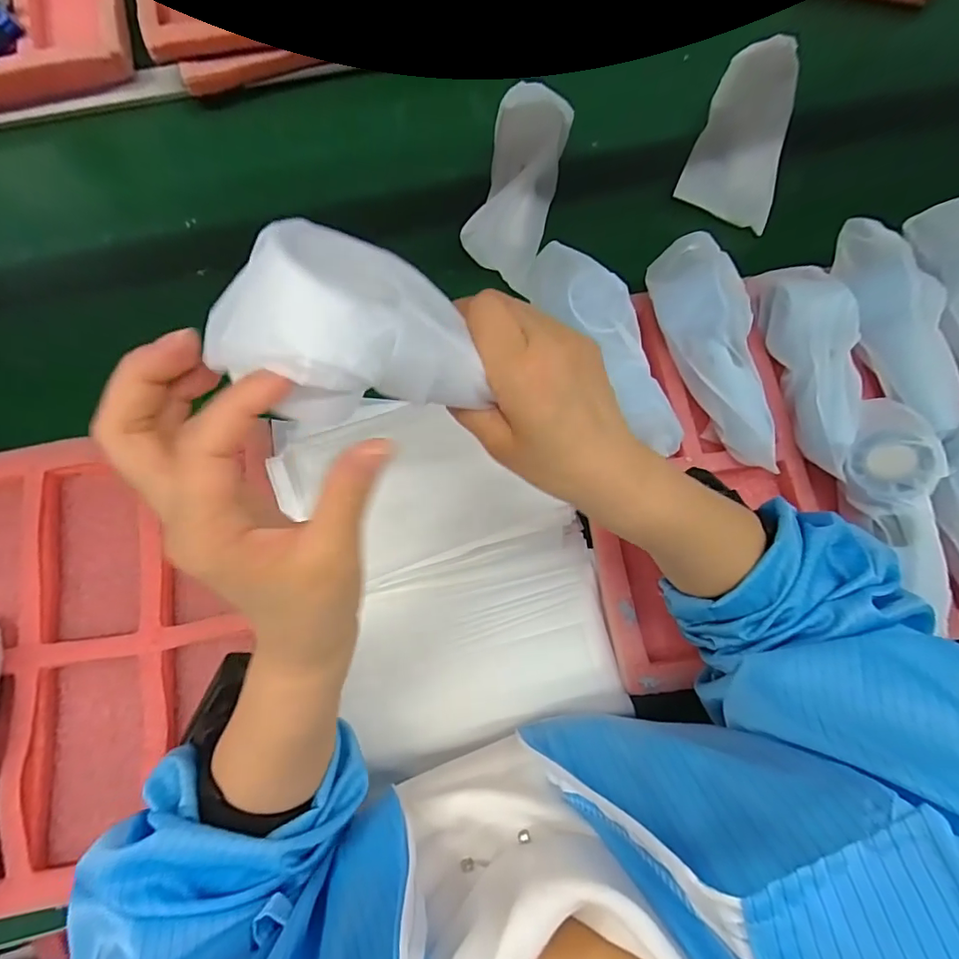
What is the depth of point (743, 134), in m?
0.511
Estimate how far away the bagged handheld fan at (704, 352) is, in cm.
43.1
